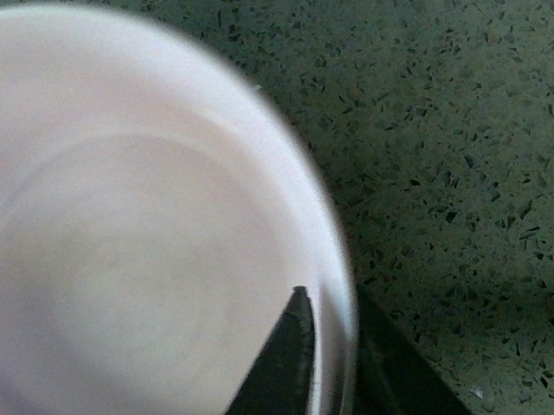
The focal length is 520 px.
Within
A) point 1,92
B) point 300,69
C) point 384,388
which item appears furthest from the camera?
point 300,69

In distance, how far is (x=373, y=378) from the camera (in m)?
0.081

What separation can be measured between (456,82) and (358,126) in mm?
27

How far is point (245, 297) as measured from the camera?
0.406ft

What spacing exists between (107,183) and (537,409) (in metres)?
0.115

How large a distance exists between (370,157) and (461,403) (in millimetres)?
73

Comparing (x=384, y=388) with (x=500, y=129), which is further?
(x=500, y=129)

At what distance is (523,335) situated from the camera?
11.8cm

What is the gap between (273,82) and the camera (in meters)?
0.138

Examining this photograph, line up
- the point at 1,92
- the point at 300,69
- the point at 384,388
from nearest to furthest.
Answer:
1. the point at 384,388
2. the point at 1,92
3. the point at 300,69

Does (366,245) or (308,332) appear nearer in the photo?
(308,332)

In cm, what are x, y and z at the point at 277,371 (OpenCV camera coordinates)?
(0.0, 2.3, 7.5)

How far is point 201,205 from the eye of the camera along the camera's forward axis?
0.127 meters

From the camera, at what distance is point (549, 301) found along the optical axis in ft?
0.388

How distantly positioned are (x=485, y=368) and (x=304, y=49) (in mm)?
91

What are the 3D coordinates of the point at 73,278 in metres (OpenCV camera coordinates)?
(-0.052, 0.018, 0.134)

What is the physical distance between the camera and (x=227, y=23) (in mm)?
143

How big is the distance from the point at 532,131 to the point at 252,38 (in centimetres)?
7.7

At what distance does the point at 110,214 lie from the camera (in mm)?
132

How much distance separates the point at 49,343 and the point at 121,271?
0.027 meters

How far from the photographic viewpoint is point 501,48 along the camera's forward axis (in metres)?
0.128

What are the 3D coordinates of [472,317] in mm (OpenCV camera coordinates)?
(46, 26, 121)
